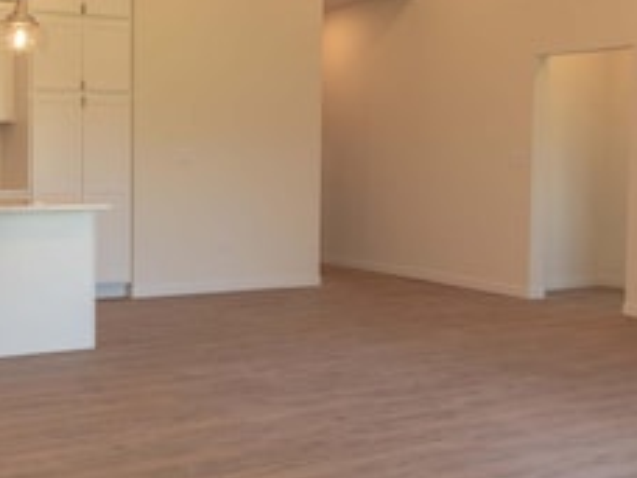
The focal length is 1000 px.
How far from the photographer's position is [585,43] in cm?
868

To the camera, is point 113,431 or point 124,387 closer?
point 113,431

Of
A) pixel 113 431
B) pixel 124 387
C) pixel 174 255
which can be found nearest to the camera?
pixel 113 431

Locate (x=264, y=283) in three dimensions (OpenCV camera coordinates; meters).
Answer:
(-0.51, 0.39, 9.03)

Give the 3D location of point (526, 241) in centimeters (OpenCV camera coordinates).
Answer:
(171, 1, 916)

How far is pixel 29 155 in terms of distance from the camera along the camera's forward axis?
296 inches

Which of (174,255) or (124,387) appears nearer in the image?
(124,387)

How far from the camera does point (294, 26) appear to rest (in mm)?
8972

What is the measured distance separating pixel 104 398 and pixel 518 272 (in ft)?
16.6

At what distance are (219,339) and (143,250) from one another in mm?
1813

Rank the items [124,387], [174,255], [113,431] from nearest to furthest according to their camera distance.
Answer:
1. [113,431]
2. [124,387]
3. [174,255]

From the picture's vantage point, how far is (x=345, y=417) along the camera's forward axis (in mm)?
4993

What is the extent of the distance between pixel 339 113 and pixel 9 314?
18.7 feet

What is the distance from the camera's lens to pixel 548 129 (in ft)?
30.7

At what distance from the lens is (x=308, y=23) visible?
907cm

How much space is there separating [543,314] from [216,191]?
9.03 feet

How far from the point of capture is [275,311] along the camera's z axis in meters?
7.89

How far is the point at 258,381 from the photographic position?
18.4 ft

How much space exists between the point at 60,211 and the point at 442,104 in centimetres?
477

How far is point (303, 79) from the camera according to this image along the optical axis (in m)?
9.08

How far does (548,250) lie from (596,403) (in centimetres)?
417

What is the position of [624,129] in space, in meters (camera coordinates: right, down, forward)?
(2.80, -1.05, 10.28)
